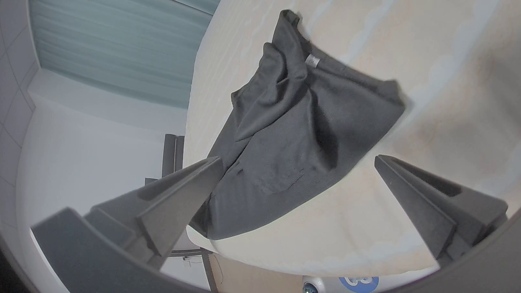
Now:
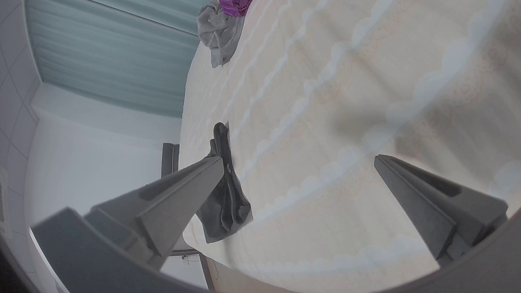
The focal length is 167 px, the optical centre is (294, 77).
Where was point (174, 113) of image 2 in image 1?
[178, 102]
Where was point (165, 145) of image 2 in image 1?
[167, 136]
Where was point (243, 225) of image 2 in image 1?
[378, 145]
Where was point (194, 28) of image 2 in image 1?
[205, 6]
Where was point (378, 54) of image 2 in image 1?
out of view
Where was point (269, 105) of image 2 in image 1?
out of view
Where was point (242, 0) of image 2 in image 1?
out of view
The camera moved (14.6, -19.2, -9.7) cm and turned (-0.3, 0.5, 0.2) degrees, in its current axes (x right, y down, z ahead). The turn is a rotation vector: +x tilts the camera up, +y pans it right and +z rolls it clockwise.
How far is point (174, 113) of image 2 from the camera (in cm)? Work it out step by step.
In image 1: (178, 102)
Lens distortion: too large to triangulate
Depth by eye ≈ 226.0 cm
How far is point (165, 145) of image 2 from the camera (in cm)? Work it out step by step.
In image 1: (167, 136)
Lens distortion: too large to triangulate
Depth by eye ≈ 200.5 cm
